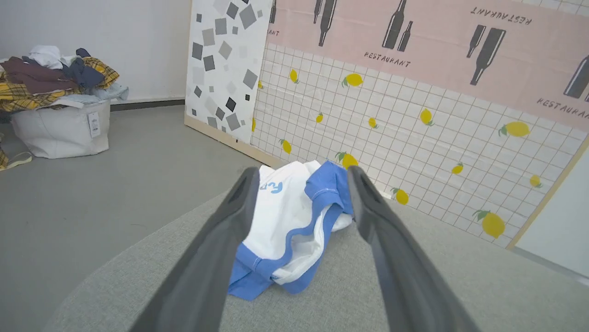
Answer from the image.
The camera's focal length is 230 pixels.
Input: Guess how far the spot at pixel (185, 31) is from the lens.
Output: Roughly 64.7 in from the viewpoint.
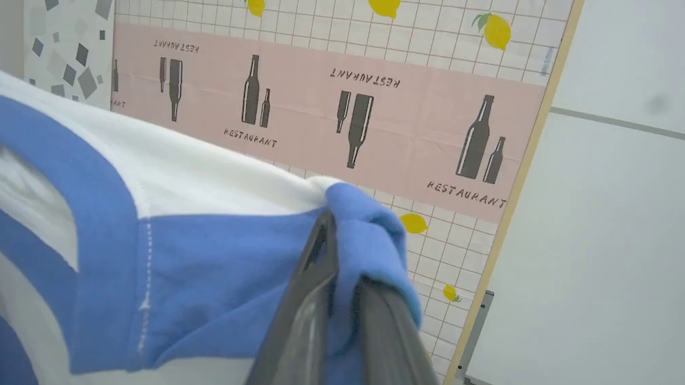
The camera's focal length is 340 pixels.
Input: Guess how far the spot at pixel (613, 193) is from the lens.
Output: Roughly 32.5 in from the viewpoint.
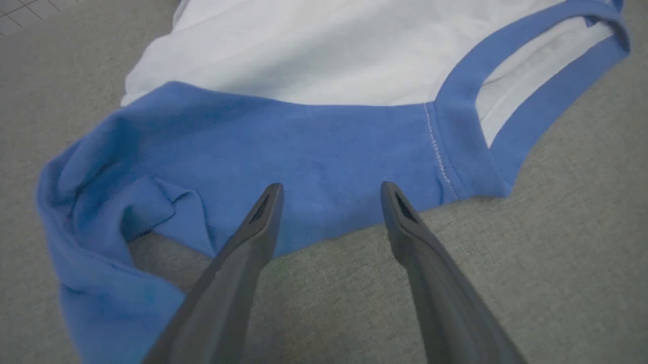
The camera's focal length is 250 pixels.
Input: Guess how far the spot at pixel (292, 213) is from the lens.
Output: Roughly 4.6 in from the viewpoint.
